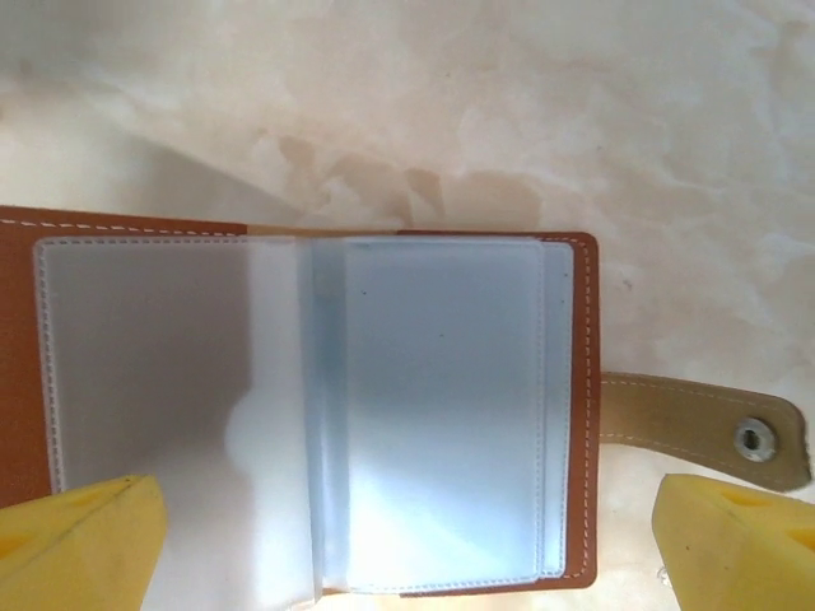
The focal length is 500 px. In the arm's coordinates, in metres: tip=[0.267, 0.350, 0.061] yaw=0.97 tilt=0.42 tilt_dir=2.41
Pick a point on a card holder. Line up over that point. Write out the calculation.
Card holder: at (369, 388)
Spot straight below the gripper: (400, 436)
Offset right in the image ≈ -0.008 m
Offset up in the image ≈ 0.013 m
Image right, in the arm's axes = (cos(yaw), sin(yaw)) = (cos(0.97), sin(0.97)) = (0.565, 0.825)
Image up, in the arm's axes = (-sin(yaw), cos(yaw)) = (-0.825, 0.565)
Move = offset right × image right + offset up × image up = -0.008 × (0.565, 0.825) + 0.013 × (-0.825, 0.565) = (-0.015, 0.001) m
New position = tip + move = (0.267, 0.350) + (-0.015, 0.001) = (0.252, 0.351) m
Distance to move = √((-0.015)² + 0.001²) = 0.015 m
Lined up before the move (within 0.02 m)? 0.015 < 0.02, so yes
